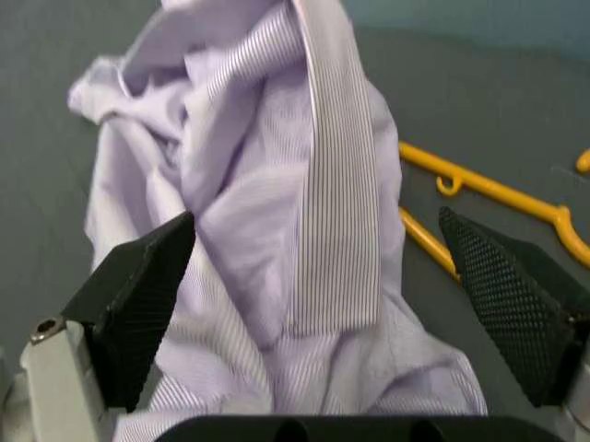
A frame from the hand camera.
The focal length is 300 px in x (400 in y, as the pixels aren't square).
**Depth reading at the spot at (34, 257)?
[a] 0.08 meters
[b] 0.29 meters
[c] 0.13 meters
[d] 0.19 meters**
b

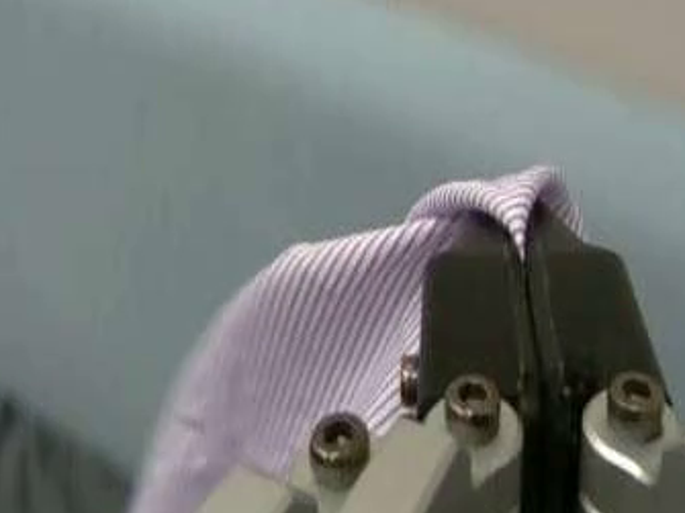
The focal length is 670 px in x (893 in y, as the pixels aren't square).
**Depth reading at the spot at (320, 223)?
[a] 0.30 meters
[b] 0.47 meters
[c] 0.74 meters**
b

